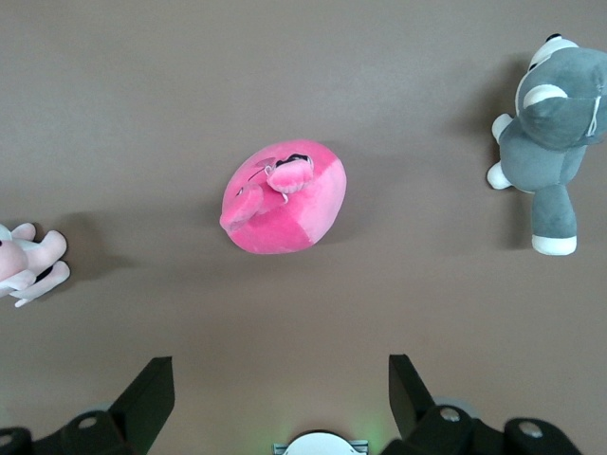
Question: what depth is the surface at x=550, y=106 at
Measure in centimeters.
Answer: ~40.1 centimeters

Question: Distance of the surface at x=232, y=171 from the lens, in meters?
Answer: ~0.589 meters

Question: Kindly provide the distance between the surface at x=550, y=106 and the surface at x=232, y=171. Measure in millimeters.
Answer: ~433 millimeters

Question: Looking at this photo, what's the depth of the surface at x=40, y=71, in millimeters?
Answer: ~568 millimeters

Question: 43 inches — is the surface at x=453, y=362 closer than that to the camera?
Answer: yes

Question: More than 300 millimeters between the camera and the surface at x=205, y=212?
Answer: yes

